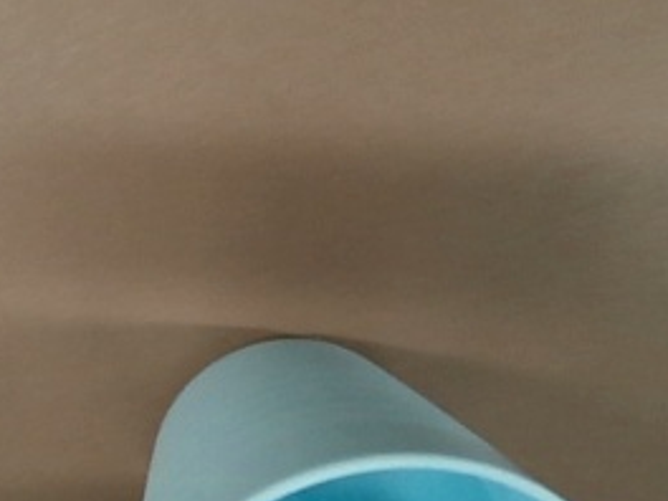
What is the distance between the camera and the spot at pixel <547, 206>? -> approximately 21.4 cm
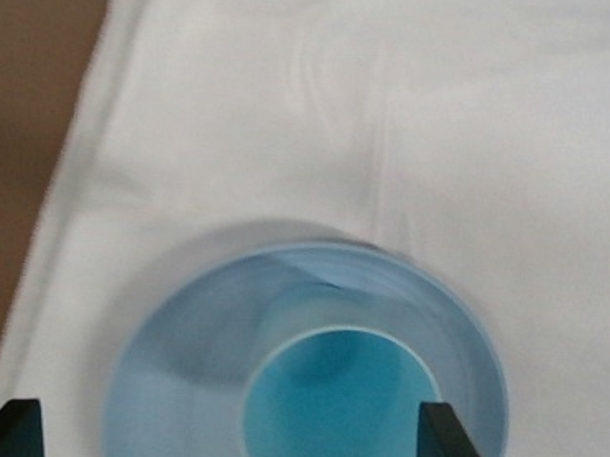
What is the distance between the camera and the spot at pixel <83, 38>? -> approximately 27.2 cm
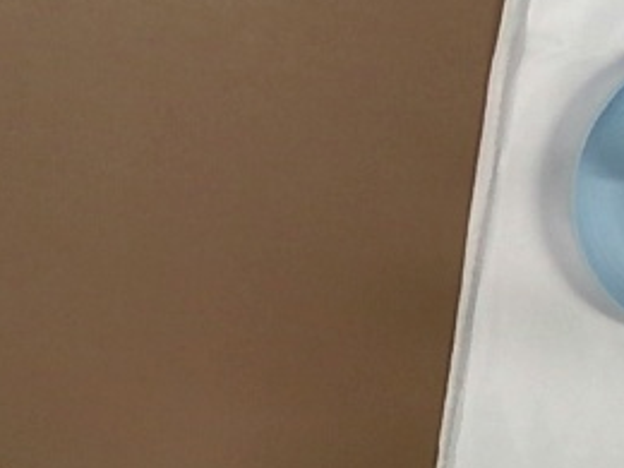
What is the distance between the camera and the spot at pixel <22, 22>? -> approximately 59.6 cm
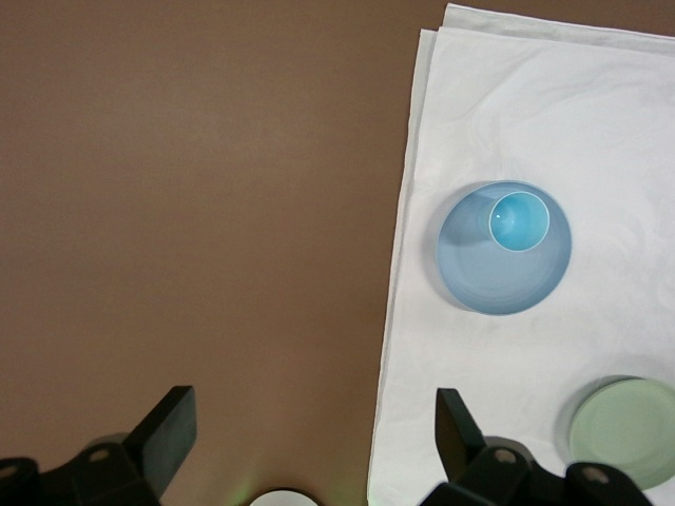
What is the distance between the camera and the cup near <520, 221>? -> approximately 56.9 cm
